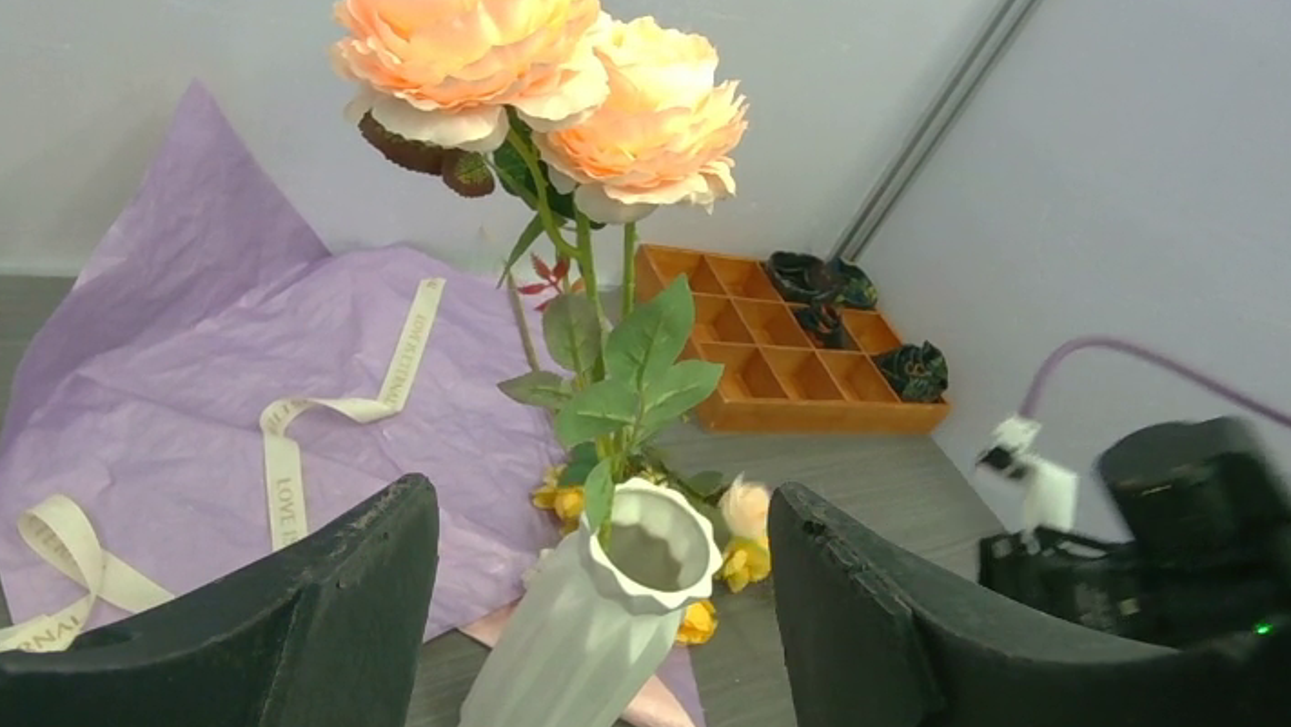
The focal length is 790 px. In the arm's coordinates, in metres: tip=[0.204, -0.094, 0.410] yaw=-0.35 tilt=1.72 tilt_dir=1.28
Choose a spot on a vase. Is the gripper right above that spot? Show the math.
Vase: at (614, 586)
Spot straight below the gripper: below the picture
Error right in the picture ~ 0.069 m
Error up in the picture ~ 0.107 m
Picture right, in the arm's axes = (cos(yaw), sin(yaw)) = (cos(-0.35), sin(-0.35)) = (0.939, -0.343)
Picture up, in the arm's axes = (-sin(yaw), cos(yaw)) = (0.343, 0.939)
Move = error right * picture right + error up * picture up = 0.069 * (0.939, -0.343) + 0.107 * (0.343, 0.939) = (0.101, 0.077) m
Goal = tip + move = (0.204, -0.094) + (0.101, 0.077) = (0.305, -0.017) m
Distance to move = sqrt(0.101**2 + 0.077**2) = 0.127 m
Lined up (within 0.02 m)? 0.127 >= 0.02, so no
